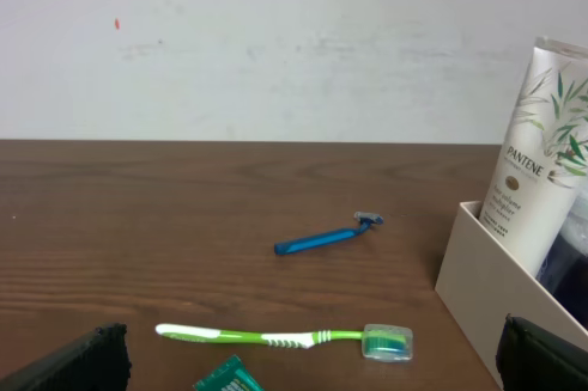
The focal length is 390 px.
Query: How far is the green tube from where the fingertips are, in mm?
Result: 185
